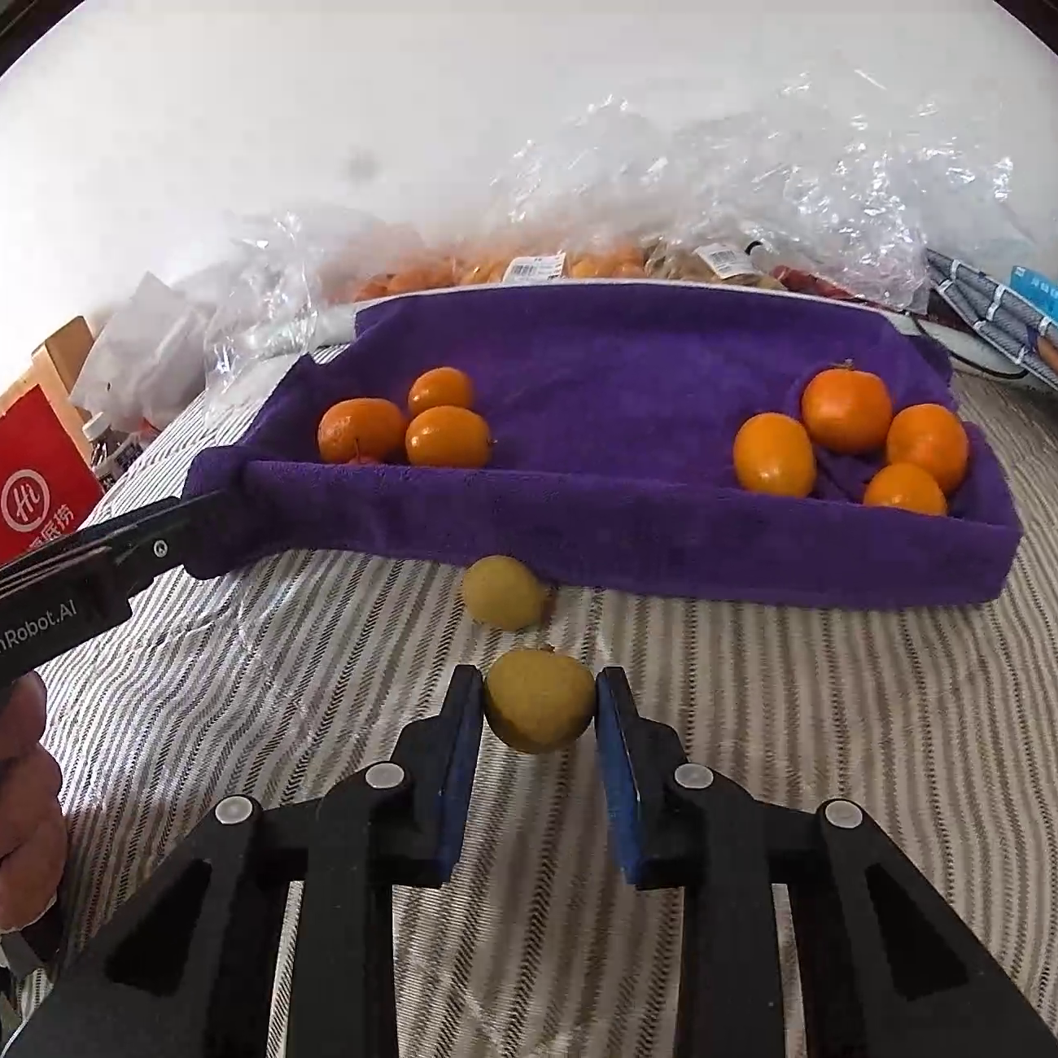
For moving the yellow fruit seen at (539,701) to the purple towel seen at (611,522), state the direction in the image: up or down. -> up
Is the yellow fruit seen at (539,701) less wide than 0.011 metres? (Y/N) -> N
